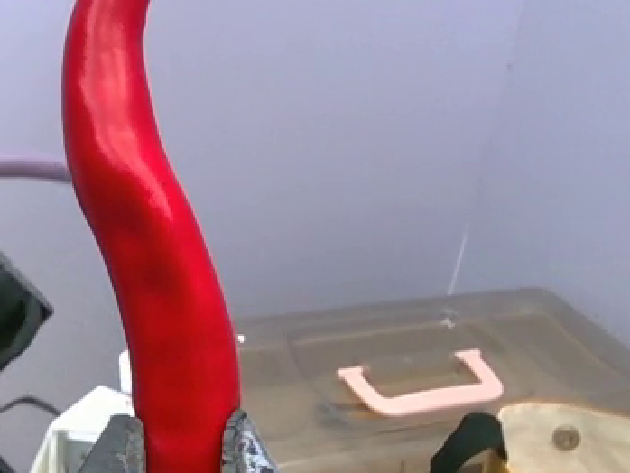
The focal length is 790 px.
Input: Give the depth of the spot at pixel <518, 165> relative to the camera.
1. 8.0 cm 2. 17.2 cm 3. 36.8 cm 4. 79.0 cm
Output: 4.
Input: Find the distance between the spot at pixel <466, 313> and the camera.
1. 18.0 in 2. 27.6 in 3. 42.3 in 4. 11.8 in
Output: 2.
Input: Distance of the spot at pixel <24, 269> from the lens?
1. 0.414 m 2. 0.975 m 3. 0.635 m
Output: 3.
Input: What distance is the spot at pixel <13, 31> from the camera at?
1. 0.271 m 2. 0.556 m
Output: 2.
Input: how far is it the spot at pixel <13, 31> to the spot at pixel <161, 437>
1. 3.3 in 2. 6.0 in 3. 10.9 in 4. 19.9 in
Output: 4.
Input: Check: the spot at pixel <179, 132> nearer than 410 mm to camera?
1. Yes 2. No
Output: 2.
